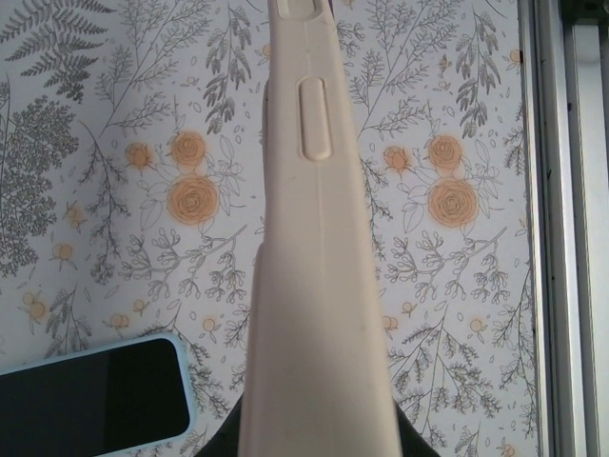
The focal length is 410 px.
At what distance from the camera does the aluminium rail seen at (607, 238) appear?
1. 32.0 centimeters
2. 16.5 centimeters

1.

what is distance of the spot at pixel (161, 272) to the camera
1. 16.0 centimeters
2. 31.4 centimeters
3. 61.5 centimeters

2.

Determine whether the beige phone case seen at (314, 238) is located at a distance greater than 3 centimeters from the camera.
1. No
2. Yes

2.

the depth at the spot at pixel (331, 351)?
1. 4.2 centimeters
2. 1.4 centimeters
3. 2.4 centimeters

1.

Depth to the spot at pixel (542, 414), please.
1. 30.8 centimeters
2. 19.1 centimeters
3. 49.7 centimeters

1.

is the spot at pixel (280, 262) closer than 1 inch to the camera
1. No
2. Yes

1.

